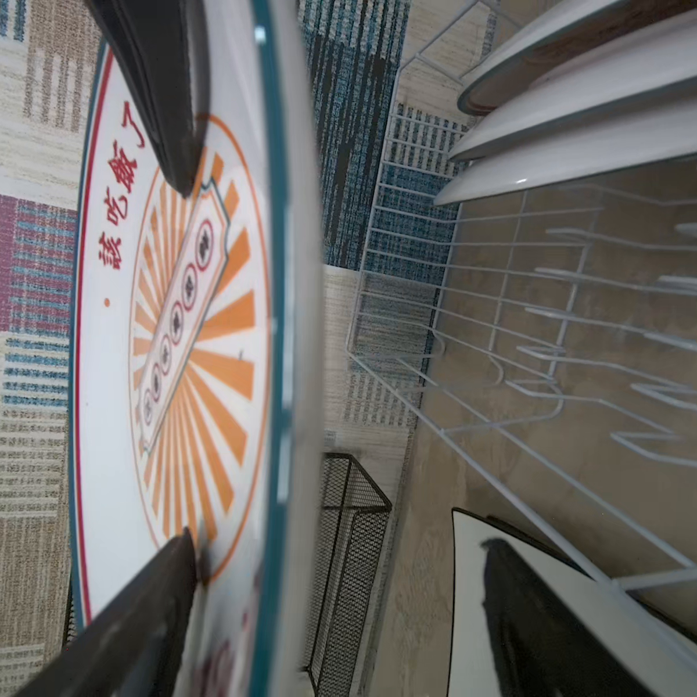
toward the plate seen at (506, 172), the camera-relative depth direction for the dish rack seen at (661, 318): closer
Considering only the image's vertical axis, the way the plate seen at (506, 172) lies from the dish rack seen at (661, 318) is up.
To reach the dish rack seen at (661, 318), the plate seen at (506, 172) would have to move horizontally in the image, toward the right.
